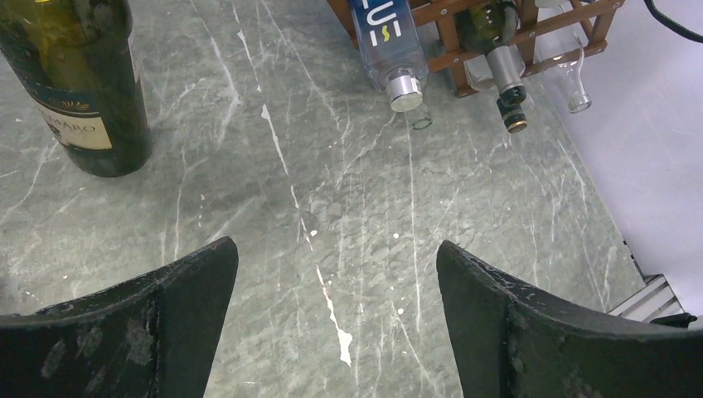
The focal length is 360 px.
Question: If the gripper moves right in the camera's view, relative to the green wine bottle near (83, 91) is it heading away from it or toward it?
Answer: Away from it

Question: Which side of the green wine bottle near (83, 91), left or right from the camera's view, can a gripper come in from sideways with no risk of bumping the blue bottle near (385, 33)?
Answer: Left

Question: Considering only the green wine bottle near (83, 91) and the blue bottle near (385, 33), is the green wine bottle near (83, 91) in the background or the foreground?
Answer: The foreground

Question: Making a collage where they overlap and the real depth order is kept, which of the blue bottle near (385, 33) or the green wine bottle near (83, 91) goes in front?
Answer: The green wine bottle

